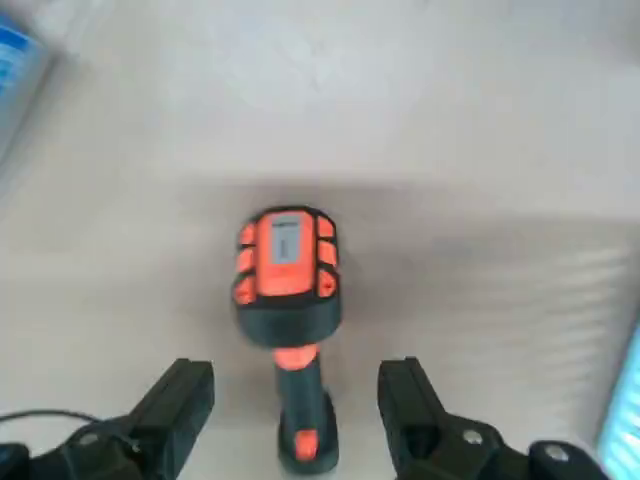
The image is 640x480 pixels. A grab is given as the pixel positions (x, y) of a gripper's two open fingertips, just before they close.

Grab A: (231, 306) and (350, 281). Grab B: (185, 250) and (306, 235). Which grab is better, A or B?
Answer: A

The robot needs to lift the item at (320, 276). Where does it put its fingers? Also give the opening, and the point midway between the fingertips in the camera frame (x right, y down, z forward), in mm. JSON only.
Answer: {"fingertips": [[219, 284], [355, 271]], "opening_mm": 89, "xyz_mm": [-23, 22, 252]}

